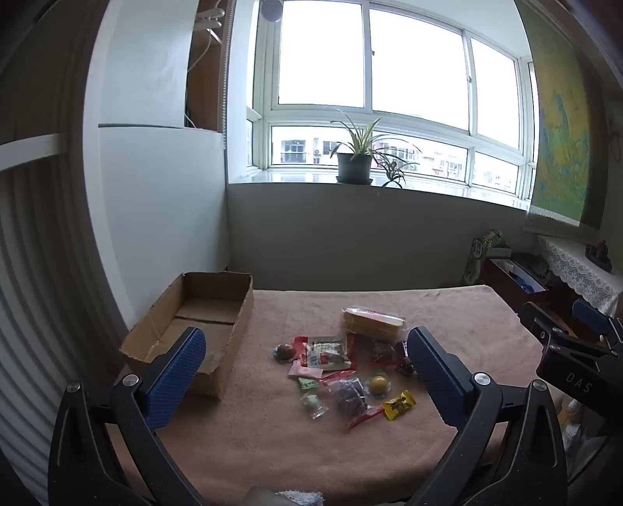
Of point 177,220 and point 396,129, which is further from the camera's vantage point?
point 396,129

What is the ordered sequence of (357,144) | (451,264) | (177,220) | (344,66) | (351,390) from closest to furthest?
(351,390) → (177,220) → (357,144) → (451,264) → (344,66)

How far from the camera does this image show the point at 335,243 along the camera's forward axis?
0.969 metres

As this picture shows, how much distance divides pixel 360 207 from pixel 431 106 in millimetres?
1255

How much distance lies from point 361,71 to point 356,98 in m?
0.224

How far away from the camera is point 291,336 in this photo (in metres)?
0.411

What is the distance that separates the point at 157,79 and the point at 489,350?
872 mm

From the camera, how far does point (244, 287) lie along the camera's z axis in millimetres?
488

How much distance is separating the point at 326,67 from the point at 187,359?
5.922ft

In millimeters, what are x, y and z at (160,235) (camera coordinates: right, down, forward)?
(-328, -53, 464)

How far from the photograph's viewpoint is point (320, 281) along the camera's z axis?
104.3 centimetres

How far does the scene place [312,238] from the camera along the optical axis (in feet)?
3.157

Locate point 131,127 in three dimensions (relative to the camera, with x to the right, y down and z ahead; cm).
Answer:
(-32.0, -23.9, 29.8)

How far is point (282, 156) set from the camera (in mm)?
1548

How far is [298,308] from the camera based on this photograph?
19.20 inches

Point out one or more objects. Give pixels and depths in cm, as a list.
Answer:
- pink cloth [272, 440]: 22.9 cm
- empty cardboard box [218, 336]: 39.3 cm
- white cabinet [155, 202]: 43.1 cm
- sandwich pack [370, 323]: 37.1 cm
- yellow candy [398, 405]: 26.5 cm
- red-and-white packet [325, 352]: 36.4 cm

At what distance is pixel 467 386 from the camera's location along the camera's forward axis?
61mm

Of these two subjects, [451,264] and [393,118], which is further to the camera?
[393,118]
